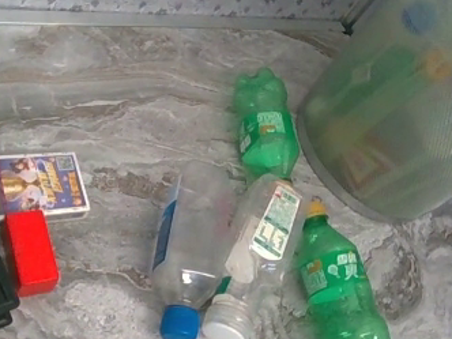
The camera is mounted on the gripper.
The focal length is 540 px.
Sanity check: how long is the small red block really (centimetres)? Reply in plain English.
around 6.6 cm

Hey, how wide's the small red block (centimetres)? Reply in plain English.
Around 2.9 cm, I'd say.

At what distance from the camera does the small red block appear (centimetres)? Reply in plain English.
41.2 cm, roughly.

